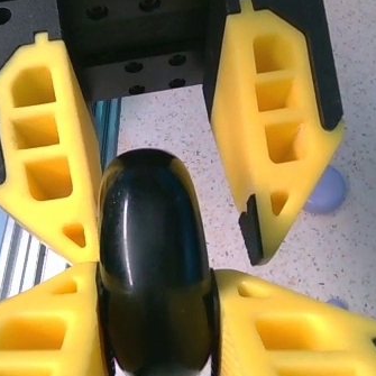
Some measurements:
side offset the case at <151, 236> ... left by 2 millimetres
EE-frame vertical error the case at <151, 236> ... up by 22 millimetres
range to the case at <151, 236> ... 76 millimetres
